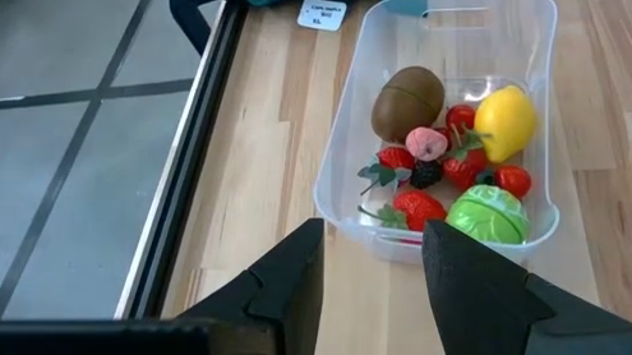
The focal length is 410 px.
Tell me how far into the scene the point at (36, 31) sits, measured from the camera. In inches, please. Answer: 99.2 inches or so.
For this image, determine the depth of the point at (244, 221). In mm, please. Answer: Roughly 359 millimeters from the viewpoint.
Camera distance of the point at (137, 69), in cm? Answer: Roughly 202.5 centimeters.
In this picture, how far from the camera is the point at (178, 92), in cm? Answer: It's about 184.4 centimeters away.
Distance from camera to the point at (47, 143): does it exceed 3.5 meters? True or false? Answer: false
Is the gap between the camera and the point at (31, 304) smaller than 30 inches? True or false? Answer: false
